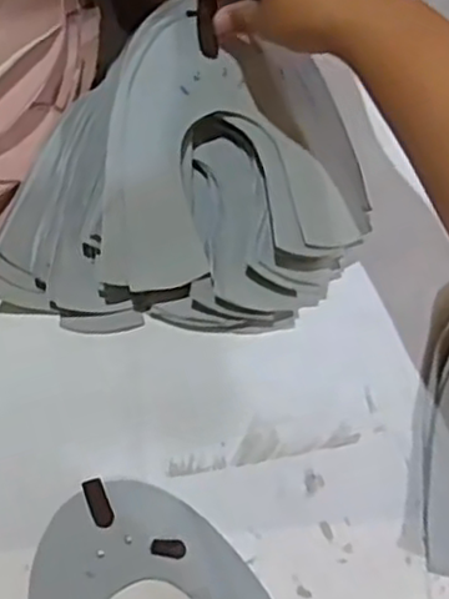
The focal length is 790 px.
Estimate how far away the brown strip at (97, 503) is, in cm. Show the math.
Edge pixels: (89, 480), (107, 529)
Physical span ~ 3.1 cm
Span in the image = sqrt((107 - 89)**2 + (529 - 480)**2) = 52 px
Distance from the camera = focal length * physical span / span in the image = 790 * 3.1 / 52 = 47.1 cm
